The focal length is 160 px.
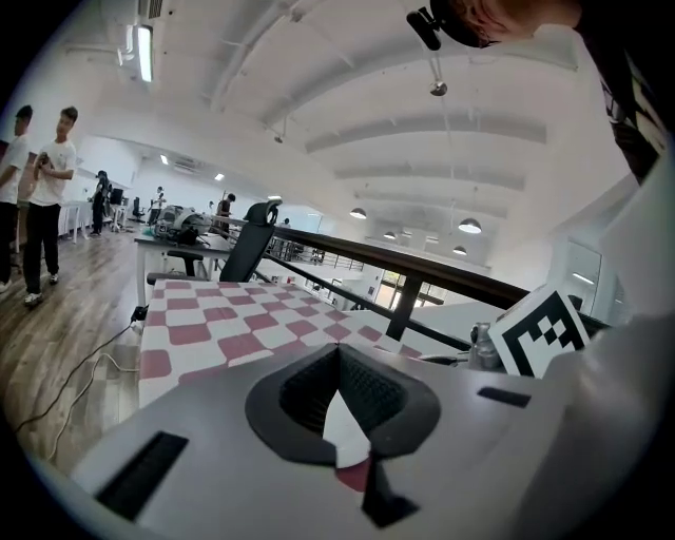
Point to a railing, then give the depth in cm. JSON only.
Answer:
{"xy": [422, 277], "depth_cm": 52.2}

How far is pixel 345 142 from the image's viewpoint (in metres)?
3.367

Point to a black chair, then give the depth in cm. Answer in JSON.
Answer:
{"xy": [251, 242], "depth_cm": 81.6}

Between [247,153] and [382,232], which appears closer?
[247,153]

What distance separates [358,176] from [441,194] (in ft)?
8.866

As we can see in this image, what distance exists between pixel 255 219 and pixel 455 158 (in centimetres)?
427.2

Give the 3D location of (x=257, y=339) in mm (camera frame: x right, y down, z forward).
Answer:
(-173, 155, 314)

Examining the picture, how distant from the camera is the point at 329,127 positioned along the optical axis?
310.5 cm

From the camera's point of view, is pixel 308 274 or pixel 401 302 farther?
pixel 308 274

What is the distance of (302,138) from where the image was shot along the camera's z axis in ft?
12.330

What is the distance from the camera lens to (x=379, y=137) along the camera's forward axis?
118.12 inches

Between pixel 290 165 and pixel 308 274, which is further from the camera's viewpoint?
pixel 290 165

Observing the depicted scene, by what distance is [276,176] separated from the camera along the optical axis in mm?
4068

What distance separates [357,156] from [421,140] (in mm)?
1936

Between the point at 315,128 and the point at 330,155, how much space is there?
1117 mm

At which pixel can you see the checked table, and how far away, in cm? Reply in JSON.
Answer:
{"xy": [212, 328], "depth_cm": 28.6}

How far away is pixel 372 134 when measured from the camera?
289.4cm

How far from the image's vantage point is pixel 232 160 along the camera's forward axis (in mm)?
3097

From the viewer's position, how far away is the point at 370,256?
643mm

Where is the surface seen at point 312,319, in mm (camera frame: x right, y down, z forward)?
(-76, 160, 491)
